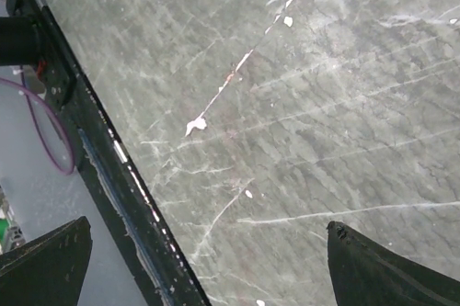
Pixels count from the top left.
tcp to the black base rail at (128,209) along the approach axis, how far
213 millimetres
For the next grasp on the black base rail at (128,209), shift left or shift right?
Left
